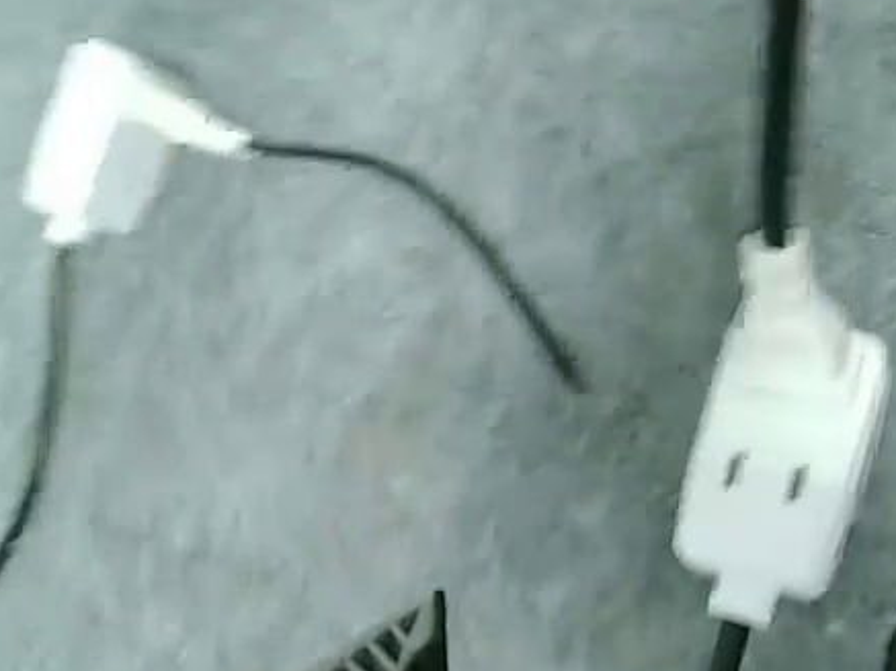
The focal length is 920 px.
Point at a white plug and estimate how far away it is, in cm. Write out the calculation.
Location: (790, 423)
Edges: (704, 413), (871, 454)
Apparent size = sqrt((871 - 704)**2 + (454 - 413)**2) = 172 px
True size ~ 3.2 cm
Distance = focal length * true size / apparent size = 920 * 3.2 / 172 = 17.1 cm
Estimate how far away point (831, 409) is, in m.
0.171
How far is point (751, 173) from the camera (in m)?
0.203
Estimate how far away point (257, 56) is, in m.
0.274
